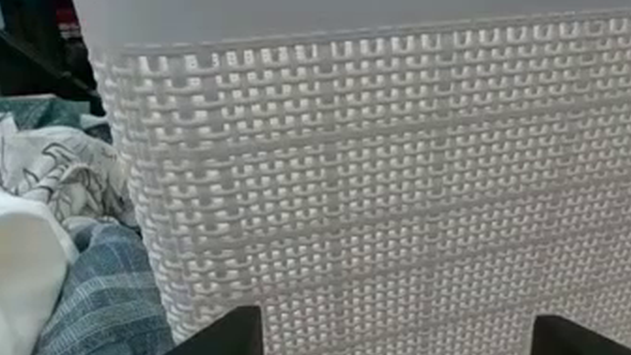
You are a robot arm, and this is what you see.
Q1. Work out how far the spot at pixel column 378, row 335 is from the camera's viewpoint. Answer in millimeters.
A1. Around 189 mm.

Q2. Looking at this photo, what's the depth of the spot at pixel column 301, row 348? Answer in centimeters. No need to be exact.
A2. Around 18 cm.

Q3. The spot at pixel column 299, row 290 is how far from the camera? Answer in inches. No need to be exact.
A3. Around 7 in.

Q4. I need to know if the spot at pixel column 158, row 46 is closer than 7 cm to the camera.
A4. No.

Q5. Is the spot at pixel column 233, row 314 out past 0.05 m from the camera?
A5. Yes.

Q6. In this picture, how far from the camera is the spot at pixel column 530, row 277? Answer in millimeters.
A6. Around 195 mm.

